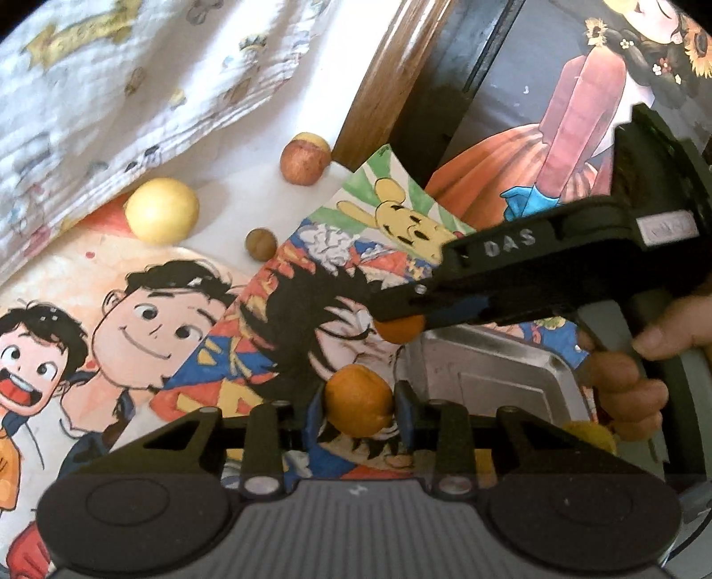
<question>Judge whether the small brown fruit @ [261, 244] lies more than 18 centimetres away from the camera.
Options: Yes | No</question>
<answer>Yes</answer>
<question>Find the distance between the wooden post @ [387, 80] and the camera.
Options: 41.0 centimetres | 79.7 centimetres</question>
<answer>41.0 centimetres</answer>
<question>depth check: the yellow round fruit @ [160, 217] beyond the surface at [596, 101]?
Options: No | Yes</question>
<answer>No</answer>
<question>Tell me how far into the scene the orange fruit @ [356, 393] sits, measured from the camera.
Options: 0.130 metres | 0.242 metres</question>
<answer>0.130 metres</answer>
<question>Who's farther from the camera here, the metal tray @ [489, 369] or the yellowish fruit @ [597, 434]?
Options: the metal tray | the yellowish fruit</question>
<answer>the metal tray</answer>
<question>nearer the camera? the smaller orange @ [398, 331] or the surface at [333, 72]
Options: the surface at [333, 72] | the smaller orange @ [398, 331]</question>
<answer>the smaller orange @ [398, 331]</answer>
